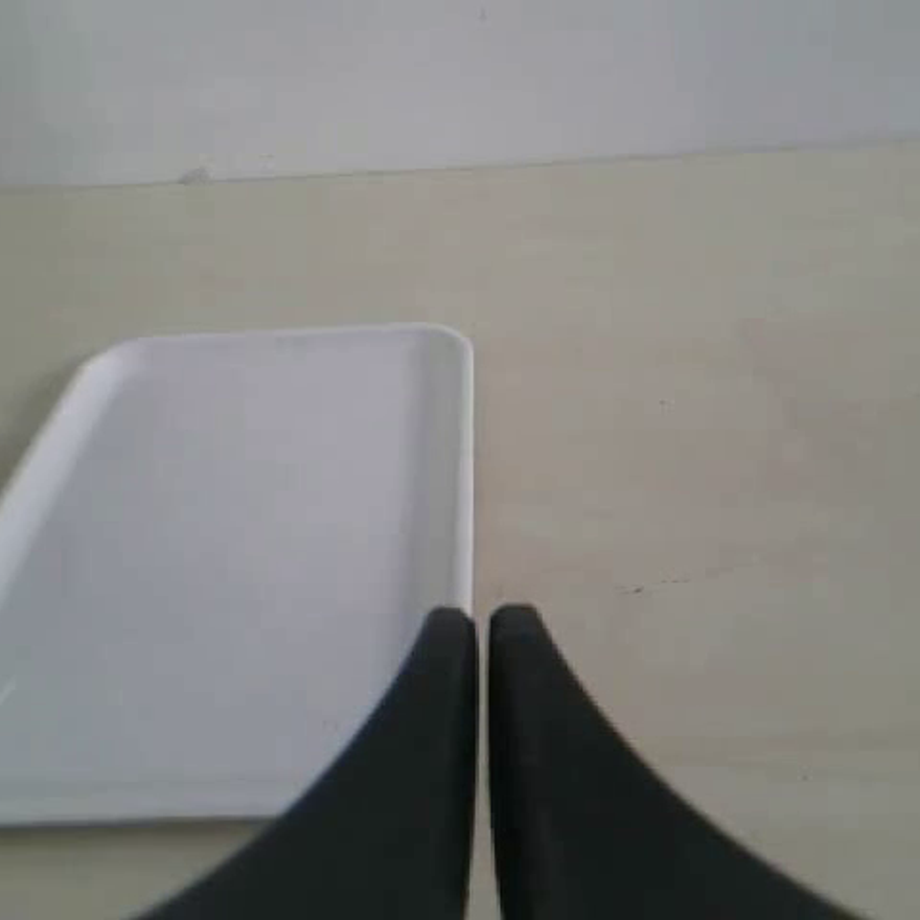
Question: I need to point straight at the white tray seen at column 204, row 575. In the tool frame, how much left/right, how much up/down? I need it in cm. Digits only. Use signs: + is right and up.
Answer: [-11.2, -12.3]

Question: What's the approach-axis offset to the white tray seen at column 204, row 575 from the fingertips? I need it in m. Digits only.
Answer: 0.240

